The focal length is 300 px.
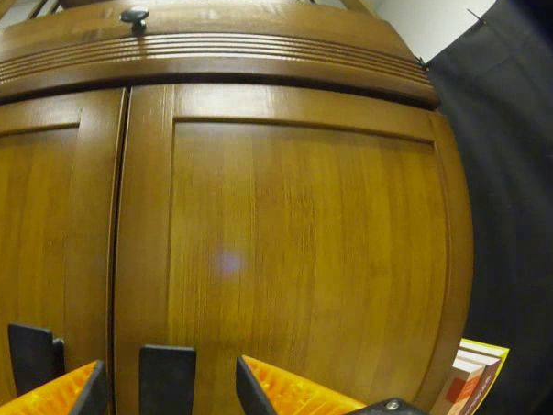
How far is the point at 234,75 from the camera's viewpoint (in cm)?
21.9

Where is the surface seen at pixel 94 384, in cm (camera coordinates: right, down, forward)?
(-7.8, 9.8, 9.5)

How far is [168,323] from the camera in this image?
16.3 centimetres

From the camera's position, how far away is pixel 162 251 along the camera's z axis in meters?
0.172

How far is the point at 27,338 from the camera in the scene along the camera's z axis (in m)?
0.108

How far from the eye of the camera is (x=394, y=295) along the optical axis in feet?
0.661

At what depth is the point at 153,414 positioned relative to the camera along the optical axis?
12.0 centimetres

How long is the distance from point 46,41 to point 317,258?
0.344 m

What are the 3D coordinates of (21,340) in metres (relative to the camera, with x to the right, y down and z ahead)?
(-0.143, 0.093, 0.106)

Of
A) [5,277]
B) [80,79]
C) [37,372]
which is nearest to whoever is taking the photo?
[37,372]

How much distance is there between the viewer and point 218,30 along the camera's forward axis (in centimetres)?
22.5

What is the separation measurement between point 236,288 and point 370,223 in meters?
0.110

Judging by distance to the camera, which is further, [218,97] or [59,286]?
[218,97]

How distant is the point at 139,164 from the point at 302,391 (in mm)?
182

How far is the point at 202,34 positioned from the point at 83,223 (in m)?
0.215

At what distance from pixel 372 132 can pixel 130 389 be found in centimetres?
28.7

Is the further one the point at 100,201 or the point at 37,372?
the point at 100,201

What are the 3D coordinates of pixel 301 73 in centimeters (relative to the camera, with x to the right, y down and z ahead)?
(3.1, -12.7, 22.8)

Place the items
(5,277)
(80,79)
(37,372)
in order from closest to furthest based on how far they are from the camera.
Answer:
1. (37,372)
2. (5,277)
3. (80,79)

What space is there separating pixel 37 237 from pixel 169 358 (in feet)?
0.451

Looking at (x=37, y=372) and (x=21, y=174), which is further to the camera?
(x=21, y=174)

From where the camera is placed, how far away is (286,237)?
192 millimetres

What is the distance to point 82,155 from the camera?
0.176 m
